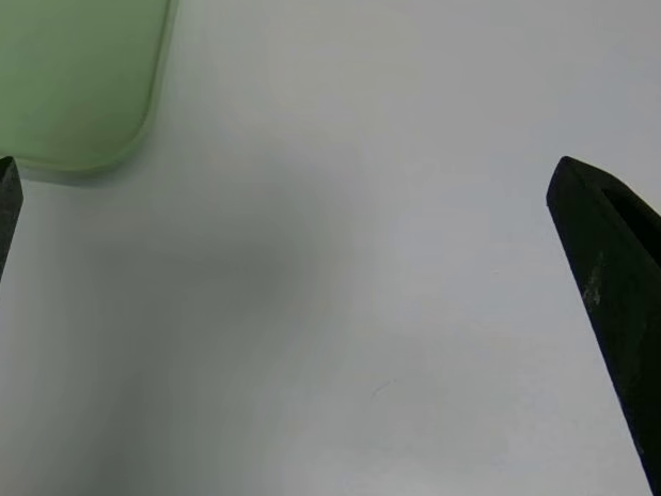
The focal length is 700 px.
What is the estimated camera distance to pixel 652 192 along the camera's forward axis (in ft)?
1.029

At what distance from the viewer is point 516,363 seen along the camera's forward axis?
0.298 meters

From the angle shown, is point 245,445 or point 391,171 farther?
point 391,171

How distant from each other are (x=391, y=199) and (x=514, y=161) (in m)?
0.055

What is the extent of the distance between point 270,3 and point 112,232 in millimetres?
127

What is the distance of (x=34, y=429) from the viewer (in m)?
0.277

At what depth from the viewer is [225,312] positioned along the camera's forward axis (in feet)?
0.954

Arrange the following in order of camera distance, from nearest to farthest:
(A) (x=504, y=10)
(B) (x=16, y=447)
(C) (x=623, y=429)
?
1. (B) (x=16, y=447)
2. (C) (x=623, y=429)
3. (A) (x=504, y=10)

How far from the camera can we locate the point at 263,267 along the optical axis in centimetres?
29.5

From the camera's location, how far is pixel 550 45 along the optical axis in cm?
32.1

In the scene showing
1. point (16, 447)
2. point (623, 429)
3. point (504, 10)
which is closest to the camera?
point (16, 447)

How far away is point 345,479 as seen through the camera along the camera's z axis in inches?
11.21

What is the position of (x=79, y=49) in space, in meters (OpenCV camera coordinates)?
(-0.115, -0.091, 0.300)

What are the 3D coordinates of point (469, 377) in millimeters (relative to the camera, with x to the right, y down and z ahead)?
(54, 52, 295)

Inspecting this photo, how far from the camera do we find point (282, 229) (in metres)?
0.298

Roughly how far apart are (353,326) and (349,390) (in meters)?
0.026

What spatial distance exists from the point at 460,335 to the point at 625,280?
7.73 inches

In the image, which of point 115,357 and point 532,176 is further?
point 532,176

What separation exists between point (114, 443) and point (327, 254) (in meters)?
0.118

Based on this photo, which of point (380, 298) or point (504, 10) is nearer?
point (380, 298)

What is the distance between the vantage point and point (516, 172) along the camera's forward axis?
1.019ft

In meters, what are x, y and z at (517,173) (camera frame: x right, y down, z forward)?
(0.078, -0.032, 0.310)

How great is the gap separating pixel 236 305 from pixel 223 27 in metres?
0.127
